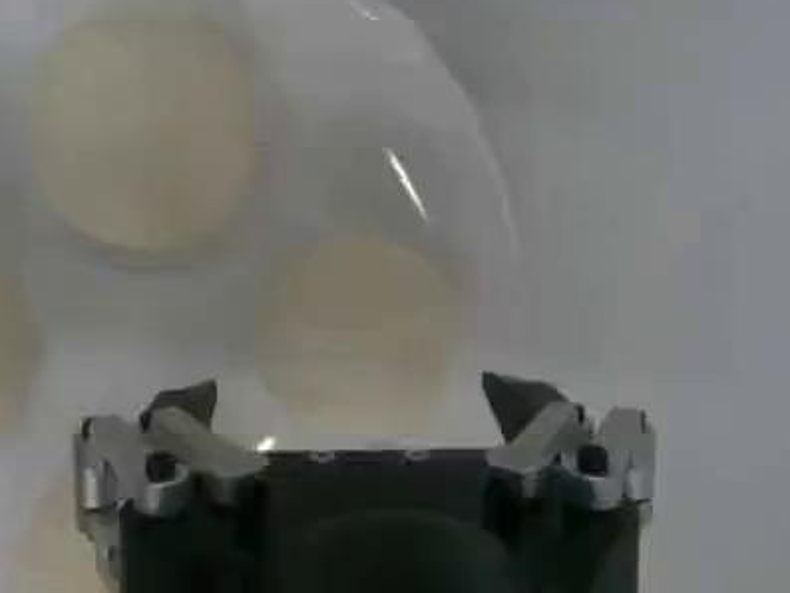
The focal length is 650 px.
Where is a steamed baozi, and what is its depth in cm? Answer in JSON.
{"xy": [142, 126], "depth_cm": 22.9}
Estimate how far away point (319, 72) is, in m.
0.236
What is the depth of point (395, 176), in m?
0.247
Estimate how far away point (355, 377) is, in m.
0.252
